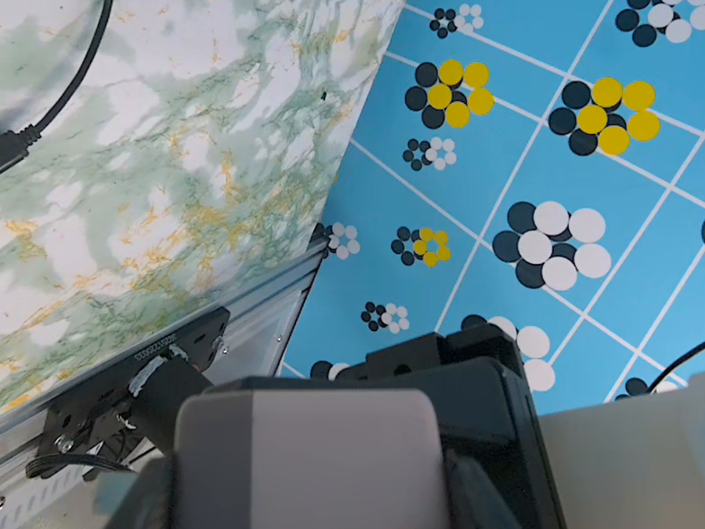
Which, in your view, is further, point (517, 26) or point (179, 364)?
point (517, 26)

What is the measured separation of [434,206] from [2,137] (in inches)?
21.34

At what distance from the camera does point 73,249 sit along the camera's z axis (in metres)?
0.329

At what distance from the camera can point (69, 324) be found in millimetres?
367

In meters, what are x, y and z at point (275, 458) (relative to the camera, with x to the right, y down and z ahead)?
(-0.012, 0.027, 0.092)

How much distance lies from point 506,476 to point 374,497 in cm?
6.4

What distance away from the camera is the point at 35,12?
0.222m

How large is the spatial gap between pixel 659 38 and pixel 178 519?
25.34 inches

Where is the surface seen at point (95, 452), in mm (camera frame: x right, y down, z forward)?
(-205, 136, 453)

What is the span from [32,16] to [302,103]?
29.0 centimetres

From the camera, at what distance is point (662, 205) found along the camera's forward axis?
0.618 m

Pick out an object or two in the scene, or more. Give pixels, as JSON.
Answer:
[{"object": "pink charger", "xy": [306, 484]}]

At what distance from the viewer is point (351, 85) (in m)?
0.570

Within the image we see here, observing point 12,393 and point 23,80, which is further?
point 12,393

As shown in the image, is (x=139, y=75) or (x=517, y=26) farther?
(x=517, y=26)

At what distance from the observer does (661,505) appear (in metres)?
0.137

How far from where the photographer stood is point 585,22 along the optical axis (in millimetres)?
596

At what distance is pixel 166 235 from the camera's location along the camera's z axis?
0.413 metres
